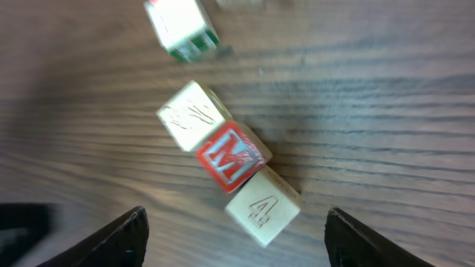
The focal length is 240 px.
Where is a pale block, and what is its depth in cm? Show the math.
Position in the image: (194, 114)
Endpoints: (174, 95), (209, 135)
Size in pixels = √((209 - 174)² + (135 - 95)²) = 53 px
Actual size ≈ 3.2 cm
Depth = focal length · actual size / size in pixels = 240 · 3.2 / 53 = 14.5 cm
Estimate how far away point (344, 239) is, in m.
0.08
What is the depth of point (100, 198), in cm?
19.0
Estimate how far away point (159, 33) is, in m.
0.14
